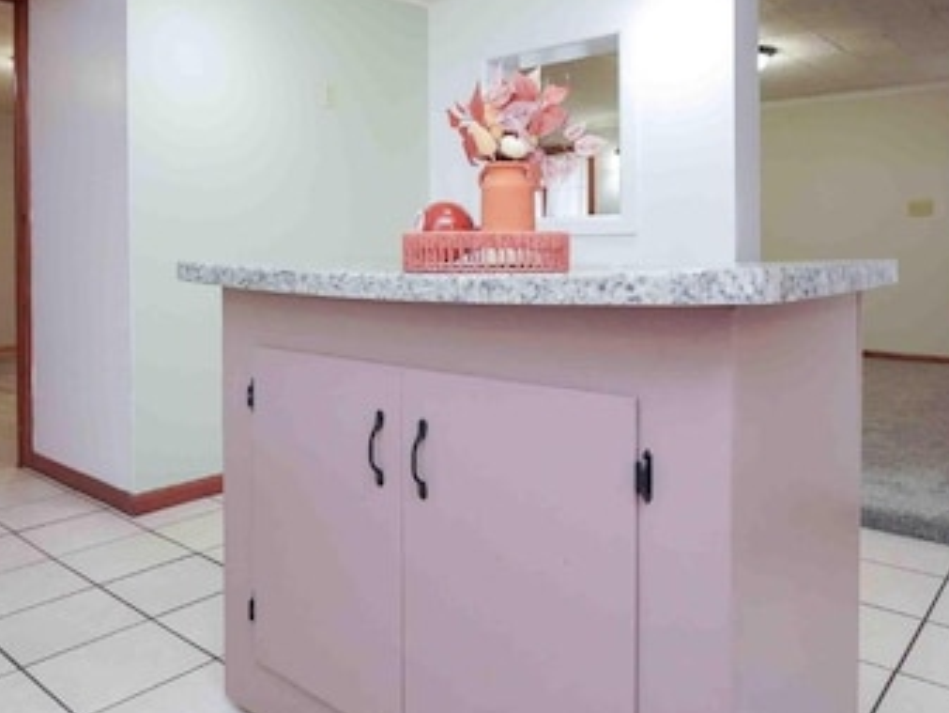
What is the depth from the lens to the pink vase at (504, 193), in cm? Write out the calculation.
Edge pixels: (506, 160), (506, 233)
Actual size parallel to the image plane: about 13.8 cm
Size in the image = 233 - 160 = 73 px
Focal length: about 790 px
Distance = focal length * actual size / size in the image = 790 * 13.8 / 73 = 149.3 cm
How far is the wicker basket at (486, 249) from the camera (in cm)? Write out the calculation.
Edge pixels: (401, 252), (571, 252)
Actual size parallel to the image plane: about 28.9 cm
Size in the image = 571 - 401 = 170 px
Distance = focal length * actual size / size in the image = 790 * 28.9 / 170 = 134.3 cm
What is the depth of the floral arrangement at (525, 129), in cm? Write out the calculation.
Edge pixels: (467, 161), (570, 91)
Actual size parallel to the image plane: about 23.6 cm
Size in the image = sqrt((570 - 467)^2 + (161 - 91)^2) = 125 px
Distance = focal length * actual size / size in the image = 790 * 23.6 / 125 = 149.2 cm
